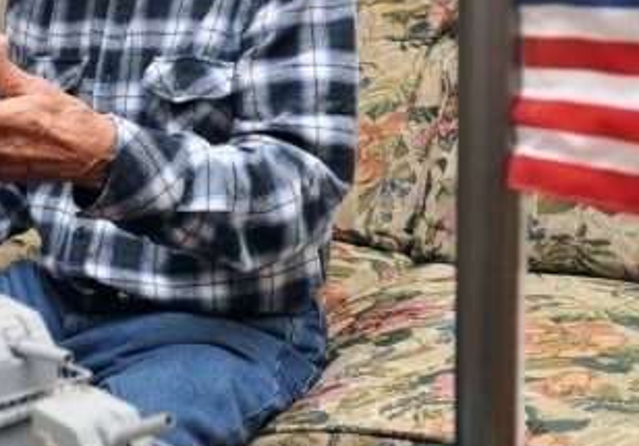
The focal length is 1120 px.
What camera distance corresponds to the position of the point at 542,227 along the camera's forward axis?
6.77 ft

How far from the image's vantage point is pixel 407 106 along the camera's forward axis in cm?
224

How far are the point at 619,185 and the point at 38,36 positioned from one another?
102 centimetres

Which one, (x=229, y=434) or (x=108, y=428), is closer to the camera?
(x=108, y=428)

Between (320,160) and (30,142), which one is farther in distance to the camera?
(320,160)

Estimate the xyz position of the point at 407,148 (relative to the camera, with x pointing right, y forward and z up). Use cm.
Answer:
(17, 221, 15)

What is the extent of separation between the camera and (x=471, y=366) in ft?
2.44

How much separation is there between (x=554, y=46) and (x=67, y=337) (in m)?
0.82

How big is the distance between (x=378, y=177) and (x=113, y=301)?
0.94 meters

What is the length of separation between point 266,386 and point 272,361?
0.12ft

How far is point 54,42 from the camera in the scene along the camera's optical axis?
1503 millimetres

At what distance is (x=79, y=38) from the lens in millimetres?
1486

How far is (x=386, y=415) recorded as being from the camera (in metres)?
1.34

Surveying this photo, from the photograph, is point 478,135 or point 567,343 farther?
point 567,343

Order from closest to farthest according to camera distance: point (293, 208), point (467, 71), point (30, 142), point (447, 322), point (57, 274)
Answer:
point (467, 71), point (30, 142), point (293, 208), point (57, 274), point (447, 322)

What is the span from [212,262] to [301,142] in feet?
0.57

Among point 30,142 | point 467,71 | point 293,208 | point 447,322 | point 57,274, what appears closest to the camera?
point 467,71

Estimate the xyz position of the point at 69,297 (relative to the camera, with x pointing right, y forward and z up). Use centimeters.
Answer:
(-32, 142, -10)

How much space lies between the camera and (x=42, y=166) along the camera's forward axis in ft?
3.21

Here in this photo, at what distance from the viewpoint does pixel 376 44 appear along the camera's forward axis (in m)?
2.36

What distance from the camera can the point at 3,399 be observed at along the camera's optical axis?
0.84 meters

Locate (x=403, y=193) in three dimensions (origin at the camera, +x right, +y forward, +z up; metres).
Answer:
(0.16, 2.18, 0.06)

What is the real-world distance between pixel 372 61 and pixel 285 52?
107 cm
